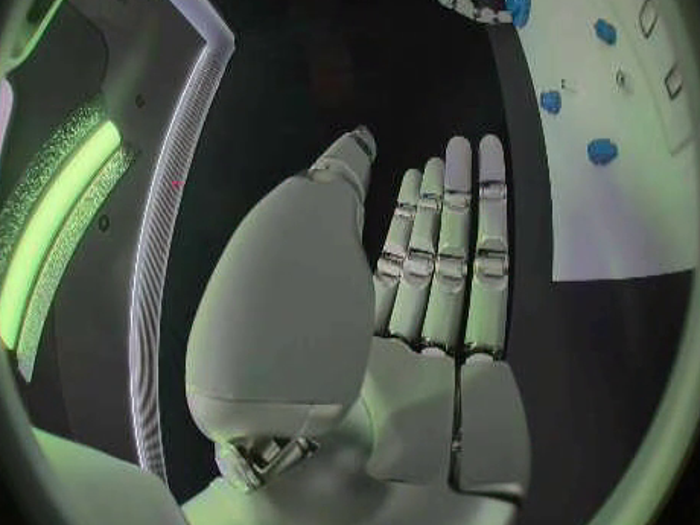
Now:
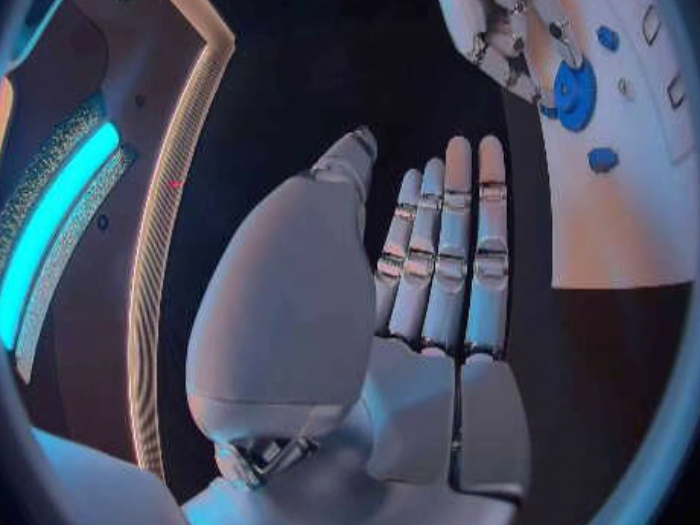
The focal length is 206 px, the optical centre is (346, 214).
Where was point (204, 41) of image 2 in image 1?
[204, 41]
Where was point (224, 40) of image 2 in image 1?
[224, 39]
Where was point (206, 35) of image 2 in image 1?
[206, 35]
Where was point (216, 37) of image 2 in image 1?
[216, 36]
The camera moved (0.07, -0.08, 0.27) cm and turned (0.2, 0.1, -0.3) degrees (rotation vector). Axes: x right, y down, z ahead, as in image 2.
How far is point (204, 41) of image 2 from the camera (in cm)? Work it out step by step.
Same point in image 1: (204, 41)
Lens distortion: too large to triangulate
Estimated depth: about 135.0 cm
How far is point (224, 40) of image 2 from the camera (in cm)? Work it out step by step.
Same point in image 1: (224, 39)
Lens distortion: too large to triangulate
Estimated depth: about 148.7 cm
